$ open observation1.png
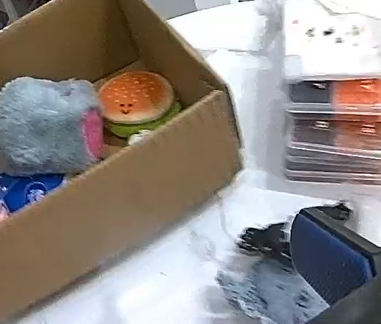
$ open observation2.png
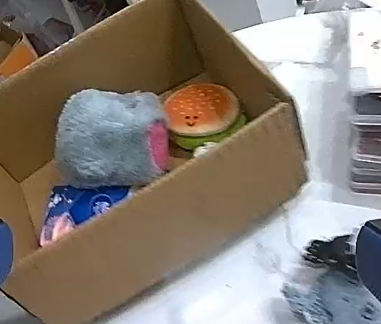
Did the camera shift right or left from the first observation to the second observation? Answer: left
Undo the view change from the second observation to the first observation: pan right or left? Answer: left
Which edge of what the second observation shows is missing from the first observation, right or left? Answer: left
